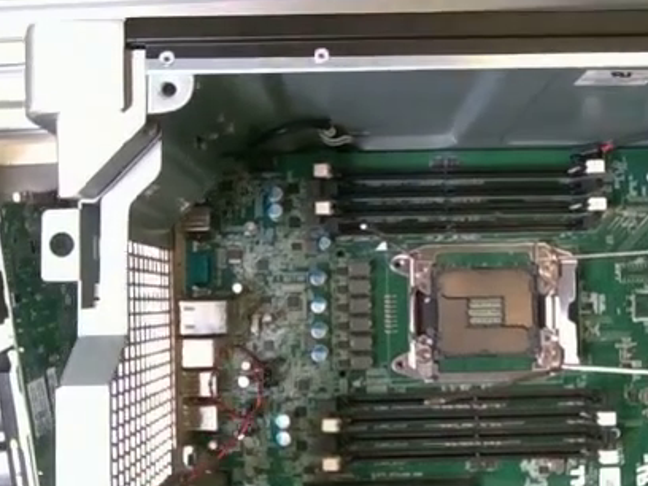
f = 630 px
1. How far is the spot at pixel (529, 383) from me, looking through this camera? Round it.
34 cm
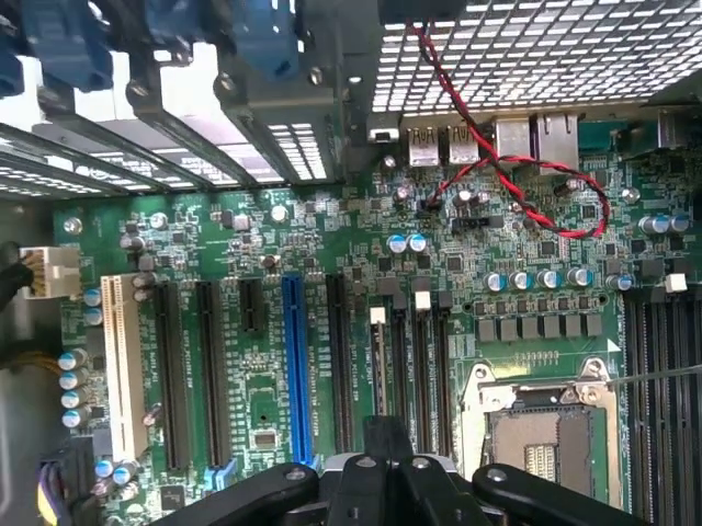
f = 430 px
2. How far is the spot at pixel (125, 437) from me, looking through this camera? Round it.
20 cm
